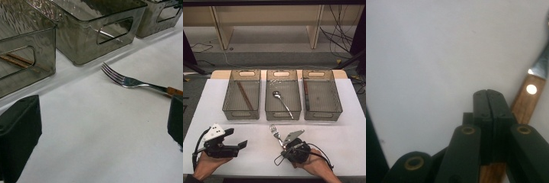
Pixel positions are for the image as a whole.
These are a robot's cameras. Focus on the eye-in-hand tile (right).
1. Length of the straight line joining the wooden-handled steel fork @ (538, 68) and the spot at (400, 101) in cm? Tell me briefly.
Looks like 10.6 centimeters.
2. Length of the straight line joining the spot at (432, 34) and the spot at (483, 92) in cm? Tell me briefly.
Looks like 7.0 centimeters.
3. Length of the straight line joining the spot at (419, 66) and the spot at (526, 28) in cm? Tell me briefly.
Looks like 9.0 centimeters.
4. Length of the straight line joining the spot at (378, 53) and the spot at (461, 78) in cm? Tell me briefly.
Looks like 7.6 centimeters.
